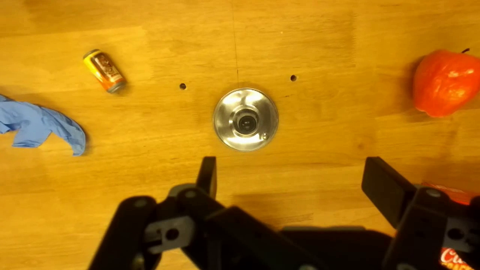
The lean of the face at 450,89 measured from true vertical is 67 degrees.
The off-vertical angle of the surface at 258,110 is 75 degrees.
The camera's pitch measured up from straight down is 15 degrees.
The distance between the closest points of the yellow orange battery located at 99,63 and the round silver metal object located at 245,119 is 12.5 cm.
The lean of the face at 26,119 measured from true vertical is 62 degrees.
